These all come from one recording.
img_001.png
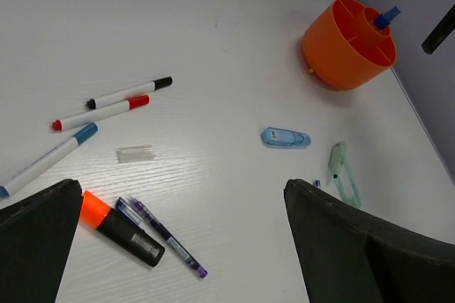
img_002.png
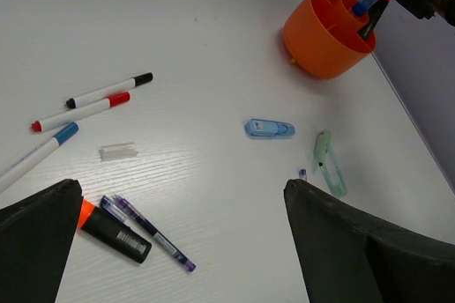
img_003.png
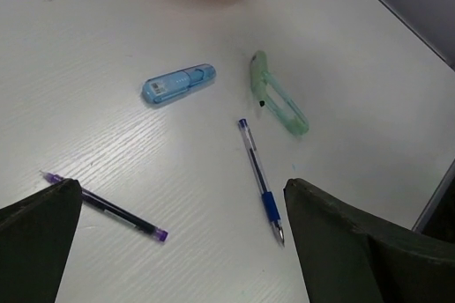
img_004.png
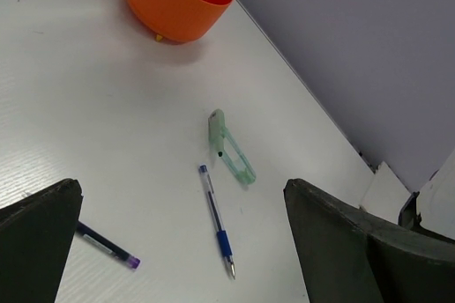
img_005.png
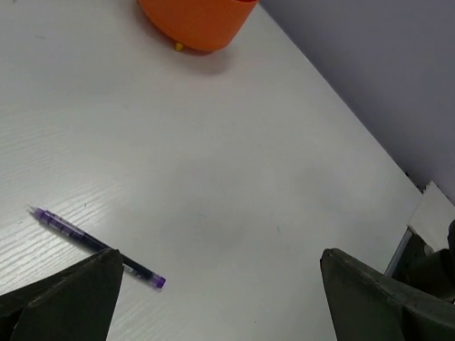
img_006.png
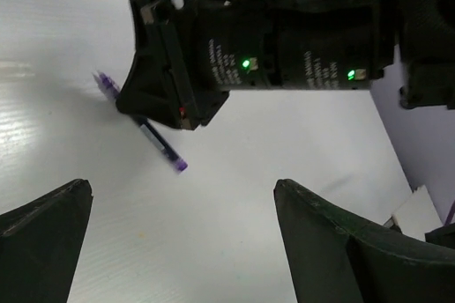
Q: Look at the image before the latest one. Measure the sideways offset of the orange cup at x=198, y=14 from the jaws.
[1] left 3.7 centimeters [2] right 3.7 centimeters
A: [1] left 3.7 centimeters
